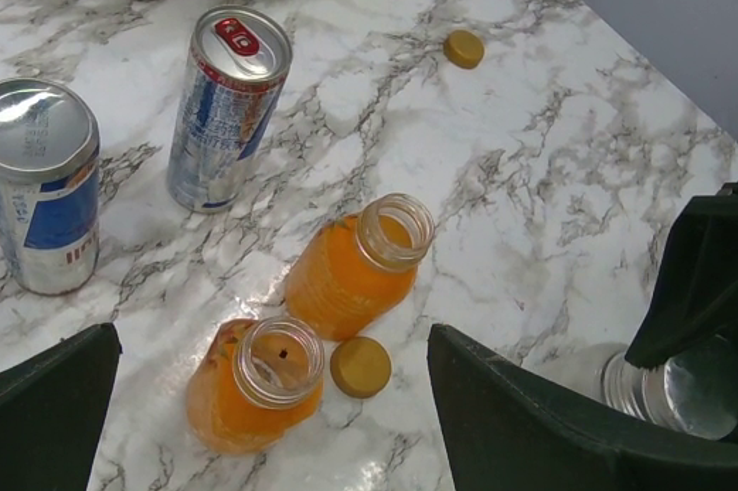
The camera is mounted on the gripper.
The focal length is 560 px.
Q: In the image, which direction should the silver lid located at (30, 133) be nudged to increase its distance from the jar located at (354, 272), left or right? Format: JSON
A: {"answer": "left"}
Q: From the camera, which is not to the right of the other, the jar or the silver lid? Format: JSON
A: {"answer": "the silver lid"}
